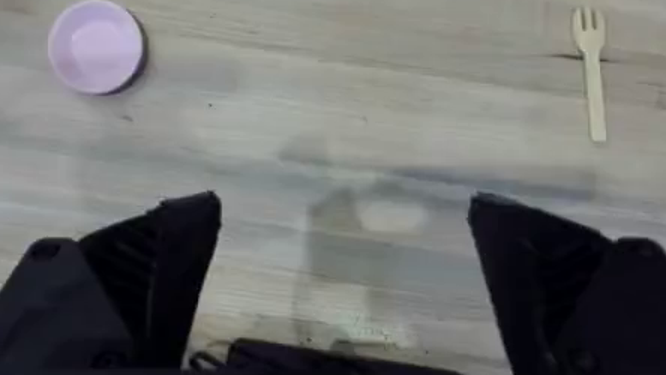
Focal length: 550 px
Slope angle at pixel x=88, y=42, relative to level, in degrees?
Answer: 3
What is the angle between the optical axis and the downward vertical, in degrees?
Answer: 3
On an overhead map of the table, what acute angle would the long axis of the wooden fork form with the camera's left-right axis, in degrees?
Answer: 89
